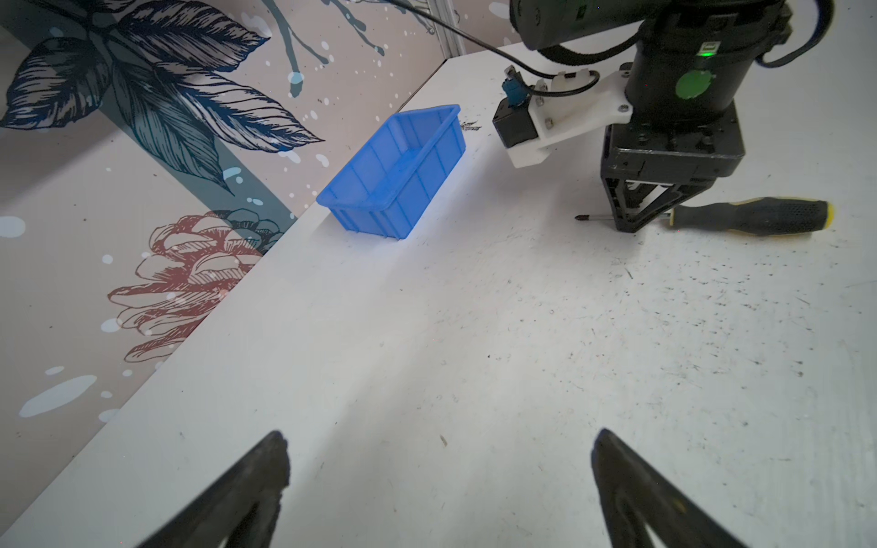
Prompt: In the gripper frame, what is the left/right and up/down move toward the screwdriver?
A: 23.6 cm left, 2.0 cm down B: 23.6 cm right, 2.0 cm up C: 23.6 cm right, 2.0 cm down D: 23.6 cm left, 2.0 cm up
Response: B

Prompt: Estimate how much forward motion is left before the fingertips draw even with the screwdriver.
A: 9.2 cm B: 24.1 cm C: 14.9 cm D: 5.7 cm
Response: C

